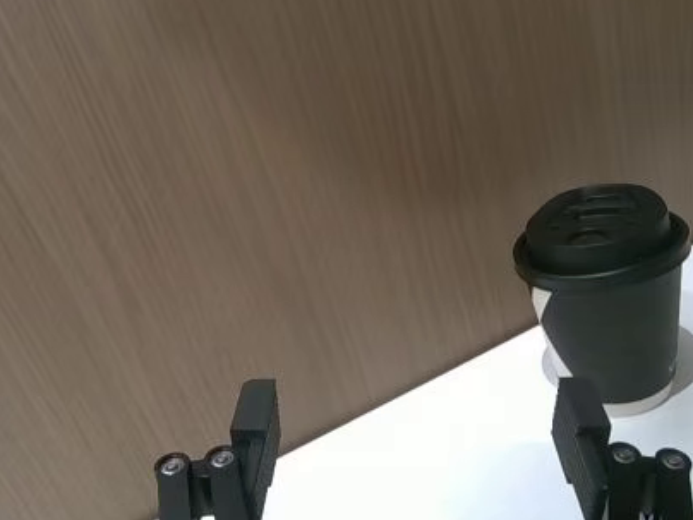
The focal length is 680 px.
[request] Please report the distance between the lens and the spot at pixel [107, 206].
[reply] Approximately 0.345 meters.
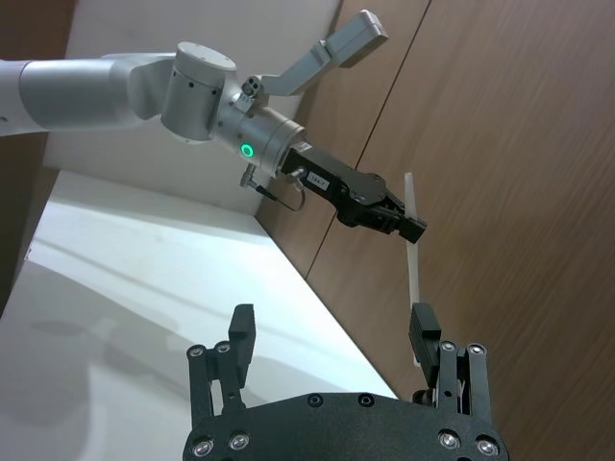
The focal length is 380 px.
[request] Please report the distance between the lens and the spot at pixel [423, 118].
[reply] Approximately 0.637 meters.
